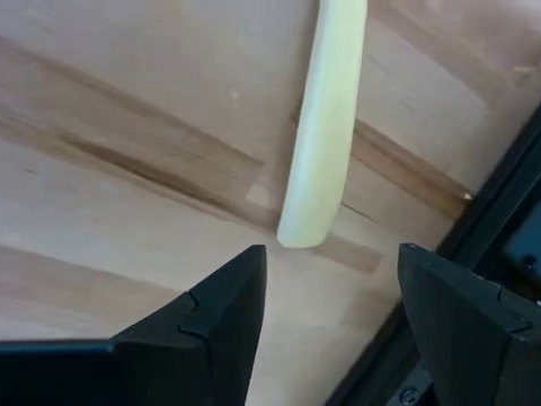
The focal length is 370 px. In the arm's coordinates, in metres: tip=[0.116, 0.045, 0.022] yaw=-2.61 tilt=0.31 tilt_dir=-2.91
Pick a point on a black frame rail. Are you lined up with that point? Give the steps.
Black frame rail: at (496, 201)
Going straight down, the gripper lands at: (313, 220)
Offset right in the picture ≈ 0.083 m
Offset up in the picture ≈ -0.005 m (measured in the arm's xy plane; from this camera angle, the point appears above the landing spot)
Picture right, in the arm's axes = (cos(yaw), sin(yaw)) = (cos(-2.61), sin(-2.61)) = (-0.862, -0.507)
Picture up, in the arm's axes = (-sin(yaw), cos(yaw)) = (0.507, -0.862)
Move = offset right × picture right + offset up × picture up = 0.083 × (-0.862, -0.507) + (-0.005) × (0.507, -0.862) = (-0.074, -0.038) m
New position = tip + move = (0.116, 0.045) + (-0.074, -0.038) = (0.042, 0.007) m
Length of the move = √((-0.074)² + (-0.038)²) = 0.083 m
Lined up (within 0.02 m)? 0.083 ≥ 0.02, so no
